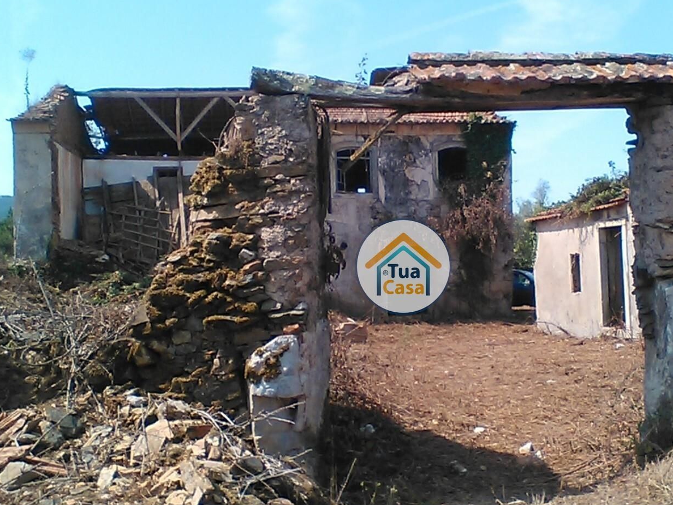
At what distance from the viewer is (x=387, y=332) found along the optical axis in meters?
16.8

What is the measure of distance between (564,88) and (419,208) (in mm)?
12886

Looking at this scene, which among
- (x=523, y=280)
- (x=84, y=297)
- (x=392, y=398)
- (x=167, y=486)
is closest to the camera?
(x=167, y=486)

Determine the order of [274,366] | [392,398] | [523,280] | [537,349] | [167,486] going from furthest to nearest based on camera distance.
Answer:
[523,280], [537,349], [392,398], [274,366], [167,486]

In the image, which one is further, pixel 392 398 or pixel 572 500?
pixel 392 398

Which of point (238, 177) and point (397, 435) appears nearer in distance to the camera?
point (238, 177)

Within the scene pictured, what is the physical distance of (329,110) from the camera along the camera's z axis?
1898 centimetres

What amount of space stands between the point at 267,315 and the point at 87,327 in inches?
56.9

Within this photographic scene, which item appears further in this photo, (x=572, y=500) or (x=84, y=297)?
(x=84, y=297)

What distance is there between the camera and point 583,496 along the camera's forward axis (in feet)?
20.5

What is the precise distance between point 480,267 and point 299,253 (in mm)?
13564

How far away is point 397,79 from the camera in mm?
6855

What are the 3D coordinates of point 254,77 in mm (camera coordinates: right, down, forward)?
(-652, -1395, 6524)

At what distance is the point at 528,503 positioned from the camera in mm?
6290

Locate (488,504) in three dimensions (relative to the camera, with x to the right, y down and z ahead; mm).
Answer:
(1235, 2056, 6439)

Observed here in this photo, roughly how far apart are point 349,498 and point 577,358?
7.50 meters

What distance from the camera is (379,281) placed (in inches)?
744

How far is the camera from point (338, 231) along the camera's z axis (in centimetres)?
1931

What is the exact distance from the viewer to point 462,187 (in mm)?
19497

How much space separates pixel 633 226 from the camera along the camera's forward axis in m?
7.11

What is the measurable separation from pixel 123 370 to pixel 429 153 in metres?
14.2

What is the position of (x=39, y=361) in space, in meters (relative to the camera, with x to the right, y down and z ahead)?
(-2.28, 0.84, 6.37)

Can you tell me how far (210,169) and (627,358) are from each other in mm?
8066
